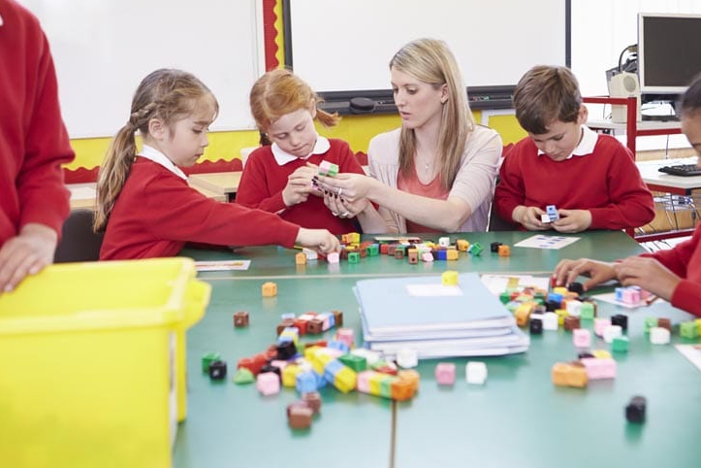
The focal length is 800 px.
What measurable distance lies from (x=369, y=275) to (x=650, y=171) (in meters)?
2.87

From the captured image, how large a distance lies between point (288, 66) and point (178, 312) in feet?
11.5

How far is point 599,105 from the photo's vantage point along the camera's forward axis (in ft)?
16.7

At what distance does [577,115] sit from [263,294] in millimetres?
1317

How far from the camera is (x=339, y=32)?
4.23m

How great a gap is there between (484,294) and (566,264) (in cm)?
37

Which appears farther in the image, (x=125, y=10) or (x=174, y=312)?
(x=125, y=10)

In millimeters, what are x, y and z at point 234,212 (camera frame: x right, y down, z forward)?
(-306, -58, 2134)

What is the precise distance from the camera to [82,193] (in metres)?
3.87

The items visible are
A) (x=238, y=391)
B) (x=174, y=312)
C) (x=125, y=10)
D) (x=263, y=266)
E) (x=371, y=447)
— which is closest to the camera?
(x=174, y=312)

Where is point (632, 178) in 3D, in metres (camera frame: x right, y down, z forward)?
(0.91, -0.18, 2.55)

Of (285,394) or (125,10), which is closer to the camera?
(285,394)

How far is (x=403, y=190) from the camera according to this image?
2.76 meters

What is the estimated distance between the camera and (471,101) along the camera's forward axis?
4.53 m

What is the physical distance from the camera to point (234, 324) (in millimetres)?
1483

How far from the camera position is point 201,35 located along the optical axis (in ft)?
13.2

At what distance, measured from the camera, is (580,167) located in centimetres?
261

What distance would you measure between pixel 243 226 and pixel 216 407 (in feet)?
3.53

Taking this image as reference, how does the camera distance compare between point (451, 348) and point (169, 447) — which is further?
point (451, 348)

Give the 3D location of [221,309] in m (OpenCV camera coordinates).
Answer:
(-0.25, 0.15, 1.60)

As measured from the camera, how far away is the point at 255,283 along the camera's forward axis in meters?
1.84

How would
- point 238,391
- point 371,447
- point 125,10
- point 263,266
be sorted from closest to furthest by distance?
point 371,447
point 238,391
point 263,266
point 125,10

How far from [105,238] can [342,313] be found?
893 mm
